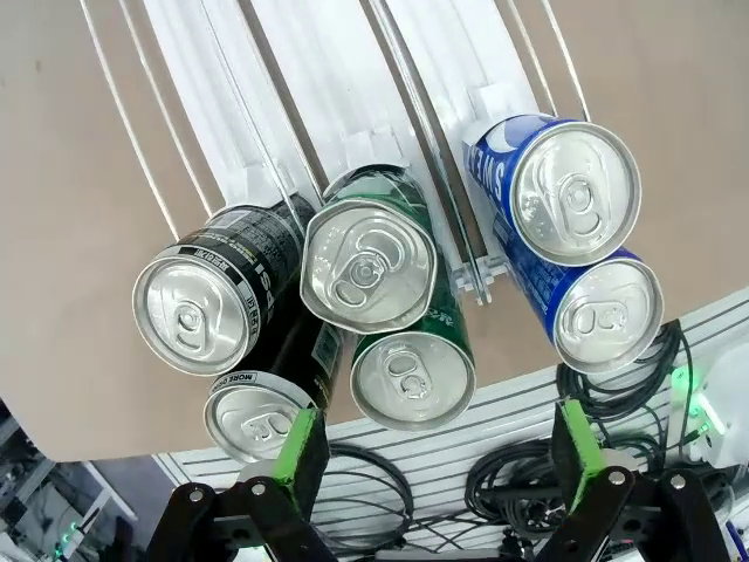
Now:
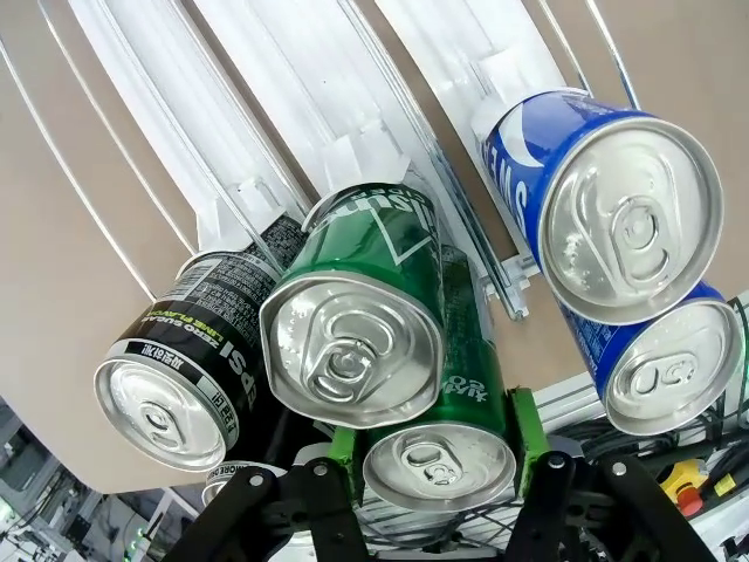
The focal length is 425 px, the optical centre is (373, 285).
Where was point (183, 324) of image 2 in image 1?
[228, 242]
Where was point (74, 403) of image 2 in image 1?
[49, 359]
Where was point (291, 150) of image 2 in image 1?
[313, 141]
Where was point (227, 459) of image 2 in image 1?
[238, 368]
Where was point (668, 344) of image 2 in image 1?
[603, 292]
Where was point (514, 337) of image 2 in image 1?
[476, 330]
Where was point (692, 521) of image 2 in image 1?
[630, 554]
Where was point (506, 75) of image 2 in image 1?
[495, 102]
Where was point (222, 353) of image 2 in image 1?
[256, 269]
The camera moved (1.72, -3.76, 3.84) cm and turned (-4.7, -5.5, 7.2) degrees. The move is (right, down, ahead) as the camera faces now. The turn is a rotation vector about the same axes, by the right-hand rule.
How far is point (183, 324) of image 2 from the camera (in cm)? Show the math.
Match in image 1: (228, 242)
Lens distortion: too large to triangulate
Estimated depth ≈ 13.2 cm
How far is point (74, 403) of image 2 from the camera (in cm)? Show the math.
Match in image 1: (49, 359)
Lens distortion: too large to triangulate
Estimated depth ≈ 37.9 cm
